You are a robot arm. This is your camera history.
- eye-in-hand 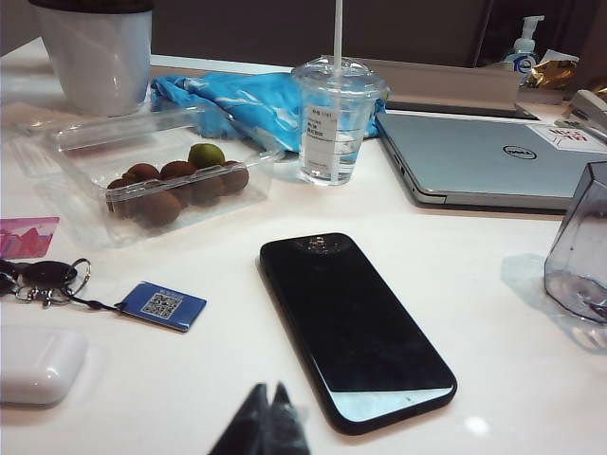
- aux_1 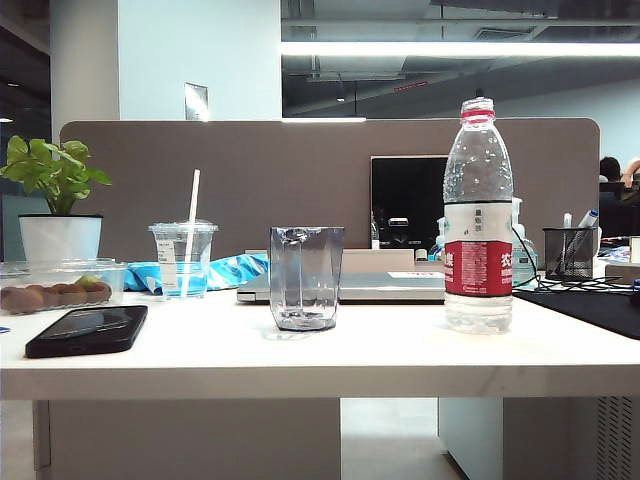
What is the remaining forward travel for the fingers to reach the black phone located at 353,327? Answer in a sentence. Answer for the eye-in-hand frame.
Counting only the direction the gripper points, the black phone located at 353,327 is ahead of the jaw tips by 15.1 cm.
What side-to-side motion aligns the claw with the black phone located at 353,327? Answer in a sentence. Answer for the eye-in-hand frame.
Centering the tool tip on the black phone located at 353,327 calls for a sideways translation of 3.5 cm to the right.
